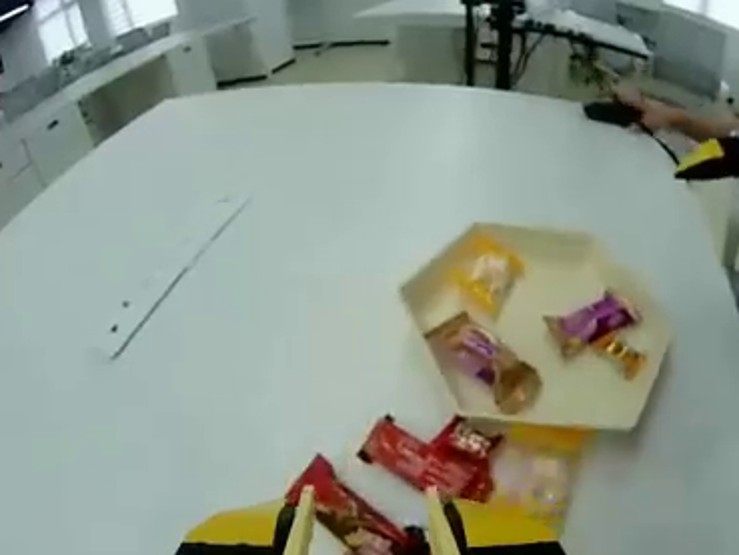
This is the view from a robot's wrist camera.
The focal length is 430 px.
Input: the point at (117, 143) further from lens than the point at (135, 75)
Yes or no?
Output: no
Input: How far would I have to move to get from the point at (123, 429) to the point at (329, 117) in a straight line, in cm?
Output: 59.8 cm
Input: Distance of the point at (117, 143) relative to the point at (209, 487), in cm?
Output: 89.5 cm
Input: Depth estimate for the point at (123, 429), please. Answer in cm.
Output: 28.6 cm
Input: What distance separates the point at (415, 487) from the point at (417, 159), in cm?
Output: 42.6 cm
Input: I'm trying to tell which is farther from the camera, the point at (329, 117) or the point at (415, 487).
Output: the point at (329, 117)
